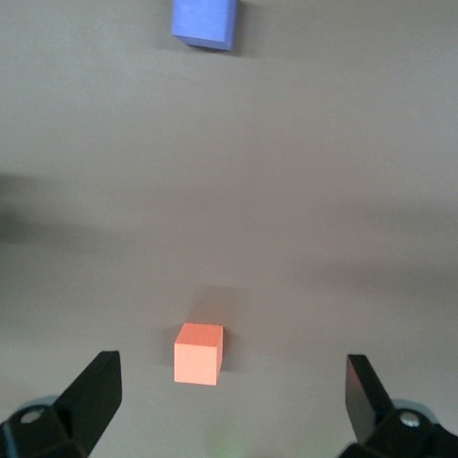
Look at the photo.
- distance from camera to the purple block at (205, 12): 0.413 m
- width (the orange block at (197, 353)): 0.068 m
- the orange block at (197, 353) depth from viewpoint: 0.534 m
